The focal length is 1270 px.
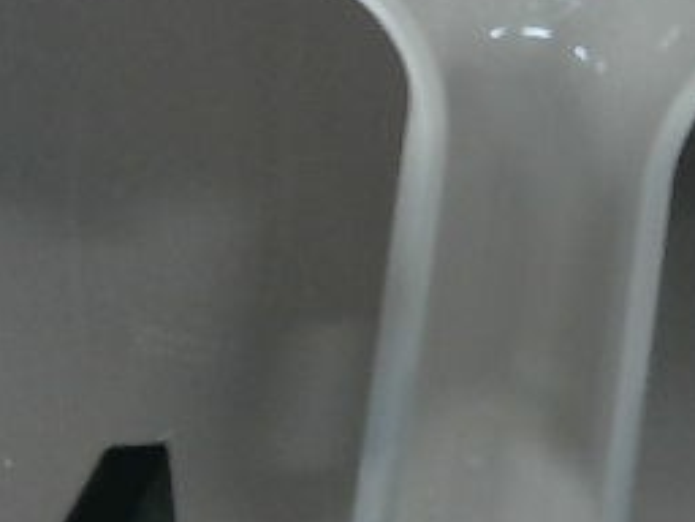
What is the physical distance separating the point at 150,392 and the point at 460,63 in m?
0.096

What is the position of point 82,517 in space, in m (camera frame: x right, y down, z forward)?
(-0.026, 0.025, 0.129)

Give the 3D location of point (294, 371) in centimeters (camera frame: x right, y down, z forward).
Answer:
(-0.9, 1.9, 22.6)

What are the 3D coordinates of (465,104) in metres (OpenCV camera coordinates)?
(0.015, -0.020, 0.163)

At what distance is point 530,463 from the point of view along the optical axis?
180 mm

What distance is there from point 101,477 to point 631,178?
79 millimetres

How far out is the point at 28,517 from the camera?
23.7 cm

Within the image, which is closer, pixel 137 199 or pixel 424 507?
pixel 424 507

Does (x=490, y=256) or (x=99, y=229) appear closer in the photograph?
(x=490, y=256)

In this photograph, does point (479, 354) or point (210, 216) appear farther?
point (210, 216)

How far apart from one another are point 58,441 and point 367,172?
0.240 ft

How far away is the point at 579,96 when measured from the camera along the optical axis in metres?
0.165

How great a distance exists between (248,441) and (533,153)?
0.089 meters

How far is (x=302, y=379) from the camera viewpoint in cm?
22.7

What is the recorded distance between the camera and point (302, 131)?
0.211 meters

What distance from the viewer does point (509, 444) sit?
7.03 inches

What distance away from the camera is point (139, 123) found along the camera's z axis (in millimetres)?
211

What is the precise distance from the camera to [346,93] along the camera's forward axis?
0.684 ft

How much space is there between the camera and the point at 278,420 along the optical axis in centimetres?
22.9

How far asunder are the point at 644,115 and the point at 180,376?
0.326 feet

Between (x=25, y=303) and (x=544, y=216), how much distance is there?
0.320 feet
